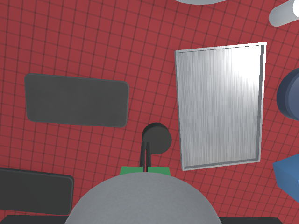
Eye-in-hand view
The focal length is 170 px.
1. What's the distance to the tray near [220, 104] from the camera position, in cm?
It's about 27.4 centimeters away.
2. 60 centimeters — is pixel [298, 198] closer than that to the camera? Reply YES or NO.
YES
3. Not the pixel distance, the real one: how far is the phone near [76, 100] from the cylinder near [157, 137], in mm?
About 135 millimeters.
